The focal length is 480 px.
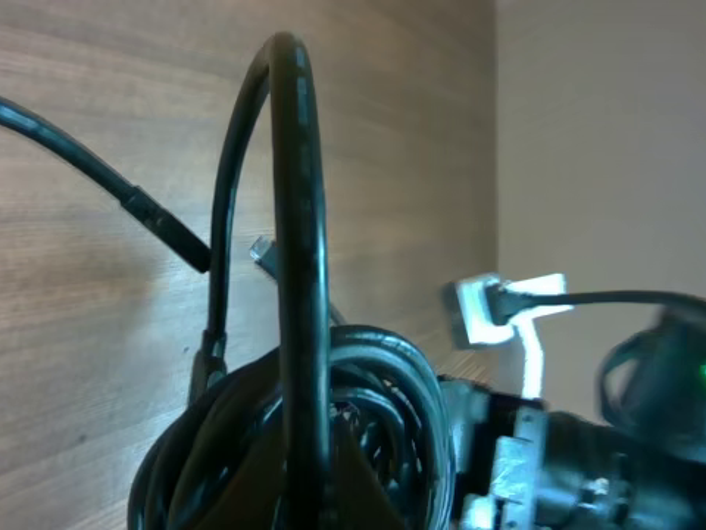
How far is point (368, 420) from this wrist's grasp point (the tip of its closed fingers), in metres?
0.05

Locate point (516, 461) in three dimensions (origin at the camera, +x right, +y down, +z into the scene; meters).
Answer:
(0.075, 0.090, 0.225)

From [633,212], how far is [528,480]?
2.019ft

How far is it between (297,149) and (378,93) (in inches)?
18.71

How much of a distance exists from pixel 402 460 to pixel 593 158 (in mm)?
713

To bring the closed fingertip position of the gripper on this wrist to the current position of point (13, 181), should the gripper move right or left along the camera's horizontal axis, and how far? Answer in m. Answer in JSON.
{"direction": "left", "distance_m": 0.169}

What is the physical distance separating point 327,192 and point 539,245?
472mm

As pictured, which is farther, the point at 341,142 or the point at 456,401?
the point at 341,142

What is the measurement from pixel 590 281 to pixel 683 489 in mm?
562

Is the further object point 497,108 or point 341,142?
point 497,108

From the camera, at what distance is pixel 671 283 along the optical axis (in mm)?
706

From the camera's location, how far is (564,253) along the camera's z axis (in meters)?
0.78

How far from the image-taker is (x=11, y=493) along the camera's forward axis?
0.24m

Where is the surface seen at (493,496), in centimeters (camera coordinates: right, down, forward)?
(6.3, 10.5, 22.0)

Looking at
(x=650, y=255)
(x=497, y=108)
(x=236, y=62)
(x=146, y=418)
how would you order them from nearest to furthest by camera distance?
(x=146, y=418), (x=236, y=62), (x=650, y=255), (x=497, y=108)

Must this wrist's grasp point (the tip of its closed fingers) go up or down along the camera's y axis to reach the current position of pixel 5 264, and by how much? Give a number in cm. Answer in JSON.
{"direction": "up", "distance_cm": 3.4}

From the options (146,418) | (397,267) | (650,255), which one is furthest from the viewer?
(650,255)

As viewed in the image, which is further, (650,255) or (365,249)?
(650,255)

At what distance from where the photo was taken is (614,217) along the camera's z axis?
0.73 metres

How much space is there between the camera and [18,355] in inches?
9.43

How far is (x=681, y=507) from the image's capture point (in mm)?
240

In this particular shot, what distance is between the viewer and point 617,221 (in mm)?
730

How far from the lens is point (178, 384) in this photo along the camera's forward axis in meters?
0.32

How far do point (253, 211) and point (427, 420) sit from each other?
0.876 ft

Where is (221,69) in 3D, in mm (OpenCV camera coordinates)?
(-97, -143, 342)

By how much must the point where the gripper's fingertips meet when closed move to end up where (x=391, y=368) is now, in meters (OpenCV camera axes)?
(0.020, -0.005, 0.041)

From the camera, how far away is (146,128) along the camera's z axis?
0.30 m
